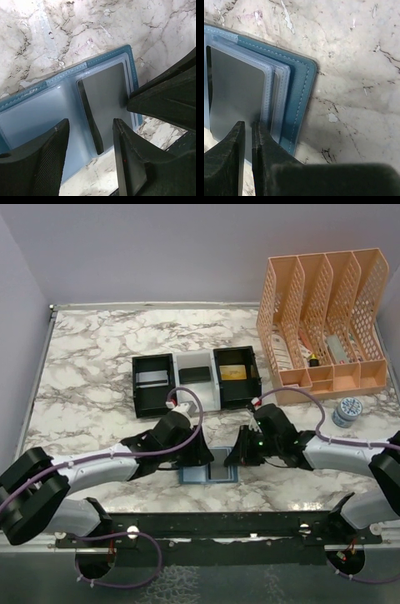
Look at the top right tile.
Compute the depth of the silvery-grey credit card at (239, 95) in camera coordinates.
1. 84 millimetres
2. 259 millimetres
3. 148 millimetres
3.
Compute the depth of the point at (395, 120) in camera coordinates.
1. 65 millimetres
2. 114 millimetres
2.
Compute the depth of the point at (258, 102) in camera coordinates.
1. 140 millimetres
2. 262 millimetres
1.
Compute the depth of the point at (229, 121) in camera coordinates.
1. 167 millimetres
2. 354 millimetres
1.
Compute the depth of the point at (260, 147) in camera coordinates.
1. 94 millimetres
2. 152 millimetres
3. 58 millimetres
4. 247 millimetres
1.
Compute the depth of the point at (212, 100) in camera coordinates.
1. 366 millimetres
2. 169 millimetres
2.
